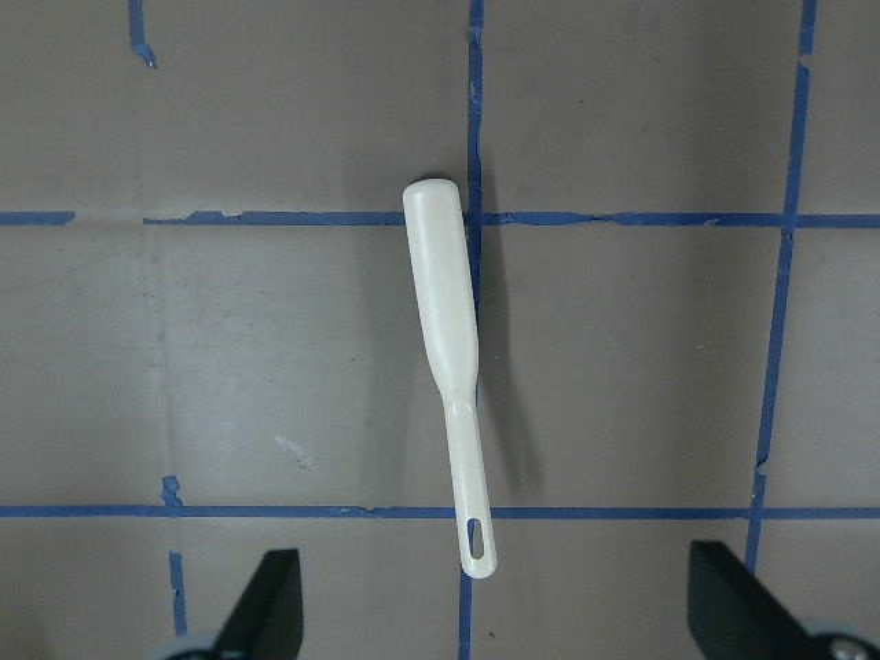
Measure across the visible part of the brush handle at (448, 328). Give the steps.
Actual span ≈ 28.3 cm
Endpoints: (428, 180), (482, 576)
Apparent span = sqrt((482 - 428)^2 + (576 - 180)^2) = 400 px
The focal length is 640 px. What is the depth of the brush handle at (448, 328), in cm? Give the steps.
Distance = focal length * actual span / apparent span = 640 * 28.3 / 400 = 45.3 cm
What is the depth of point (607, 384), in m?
0.507
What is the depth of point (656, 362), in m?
0.503
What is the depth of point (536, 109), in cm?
46.6
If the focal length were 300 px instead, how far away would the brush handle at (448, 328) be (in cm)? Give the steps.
Distance = focal length * actual span / apparent span = 300 * 28.3 / 400 = 21.2 cm
